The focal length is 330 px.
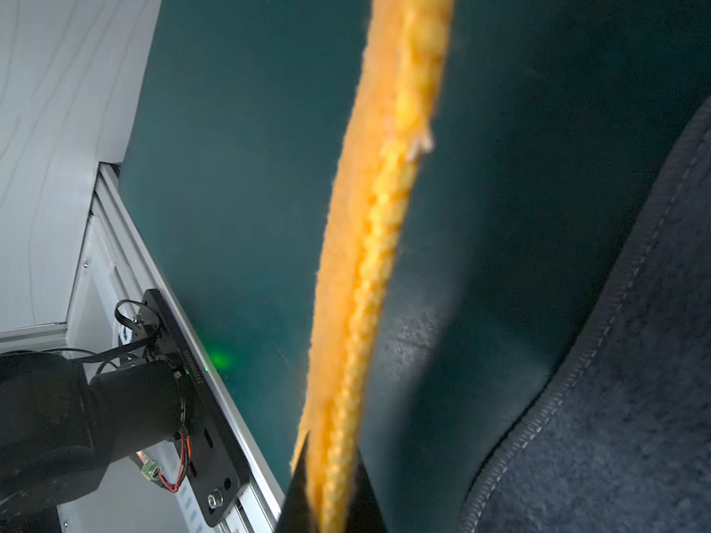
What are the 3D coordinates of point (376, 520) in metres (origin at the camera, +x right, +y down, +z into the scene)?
(0.004, 0.047, 0.067)

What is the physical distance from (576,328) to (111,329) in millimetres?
451

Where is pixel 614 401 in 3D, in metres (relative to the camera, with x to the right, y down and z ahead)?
(0.089, 0.044, 0.125)

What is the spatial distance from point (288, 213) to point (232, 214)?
0.062 metres

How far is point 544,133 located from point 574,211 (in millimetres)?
30

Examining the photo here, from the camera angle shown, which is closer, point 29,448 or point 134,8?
point 29,448

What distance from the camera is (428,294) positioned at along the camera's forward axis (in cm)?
16.2

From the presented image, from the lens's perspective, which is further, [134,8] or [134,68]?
[134,68]

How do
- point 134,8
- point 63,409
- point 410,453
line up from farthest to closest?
point 134,8, point 63,409, point 410,453

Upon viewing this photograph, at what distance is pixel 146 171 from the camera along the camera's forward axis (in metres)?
0.332

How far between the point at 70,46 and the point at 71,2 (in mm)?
37

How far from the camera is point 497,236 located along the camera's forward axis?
0.145 meters

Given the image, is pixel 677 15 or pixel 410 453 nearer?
pixel 677 15

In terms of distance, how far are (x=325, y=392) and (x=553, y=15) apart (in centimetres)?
15.5

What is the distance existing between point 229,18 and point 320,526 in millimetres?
307

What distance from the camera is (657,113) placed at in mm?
118

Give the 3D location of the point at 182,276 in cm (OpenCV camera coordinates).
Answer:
(-16.0, 0.8, 29.0)

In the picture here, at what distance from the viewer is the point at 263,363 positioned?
22.8 cm

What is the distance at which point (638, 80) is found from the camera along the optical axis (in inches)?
4.73

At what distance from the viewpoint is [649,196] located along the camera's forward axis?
4.71 inches

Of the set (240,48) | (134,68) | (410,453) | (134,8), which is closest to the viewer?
(410,453)

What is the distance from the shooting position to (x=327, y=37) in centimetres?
19.3

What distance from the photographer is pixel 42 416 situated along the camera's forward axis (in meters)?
0.184
